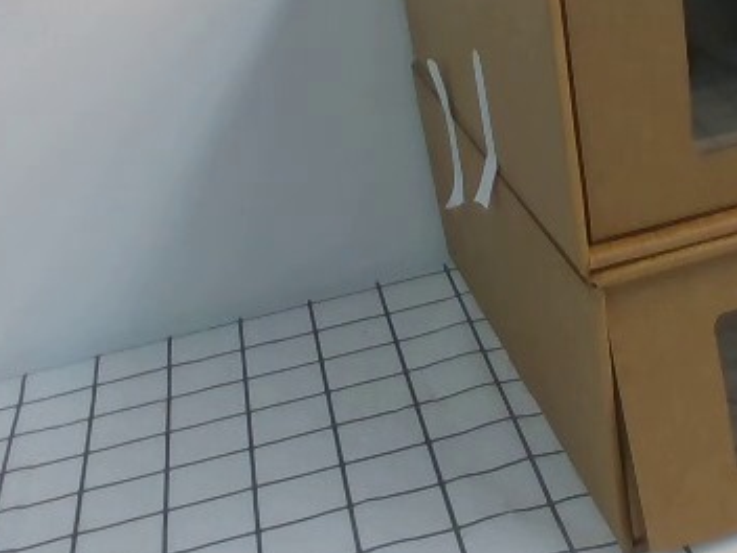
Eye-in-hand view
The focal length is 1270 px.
[request] The pale wall @ (88, 55) or the point at (629, 528), farther from camera?
(a) the point at (629, 528) (b) the pale wall @ (88, 55)
[reply] b
[request] Depth reading at the point at (639, 535)?
(a) 21.3 inches (b) 30.3 inches
[reply] a
[request] Judging by depth only, is the point at (597, 9) nearer to the viewer than the point at (216, 153)?
(a) Yes (b) No
[reply] a
